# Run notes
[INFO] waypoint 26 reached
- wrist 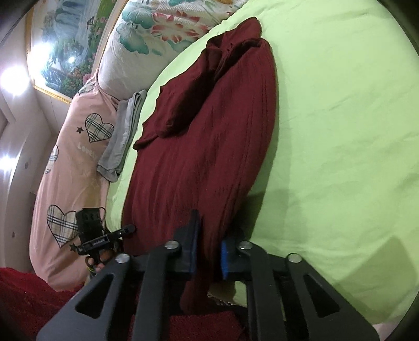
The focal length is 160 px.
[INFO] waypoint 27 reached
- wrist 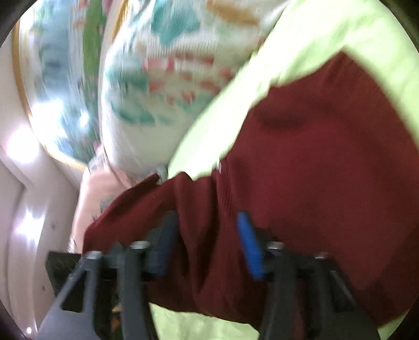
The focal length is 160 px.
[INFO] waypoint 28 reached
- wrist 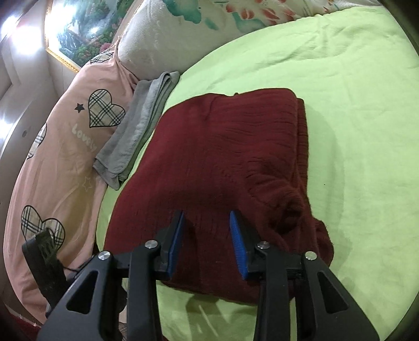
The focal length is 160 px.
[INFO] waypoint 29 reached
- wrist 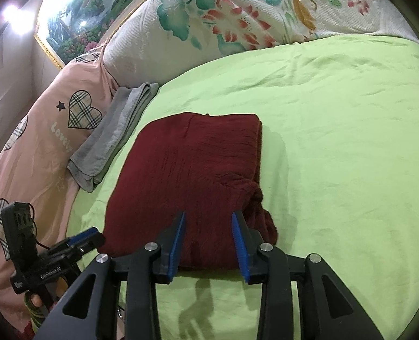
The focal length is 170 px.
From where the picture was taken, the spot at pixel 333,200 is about 135 mm away.
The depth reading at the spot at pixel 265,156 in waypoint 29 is 229 mm.
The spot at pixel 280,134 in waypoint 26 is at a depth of 120 mm.
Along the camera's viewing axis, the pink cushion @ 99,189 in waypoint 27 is 718 mm out.
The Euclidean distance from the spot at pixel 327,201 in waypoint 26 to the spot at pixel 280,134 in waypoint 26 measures 66 mm.
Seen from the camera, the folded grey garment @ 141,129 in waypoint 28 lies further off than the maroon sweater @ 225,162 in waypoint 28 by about 367 mm.
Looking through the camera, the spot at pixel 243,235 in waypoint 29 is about 91 mm away.
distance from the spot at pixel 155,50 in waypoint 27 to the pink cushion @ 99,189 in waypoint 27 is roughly 728 mm
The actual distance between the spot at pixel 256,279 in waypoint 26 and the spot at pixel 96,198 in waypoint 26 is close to 876 mm.
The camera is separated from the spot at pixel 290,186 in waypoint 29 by 181 mm.
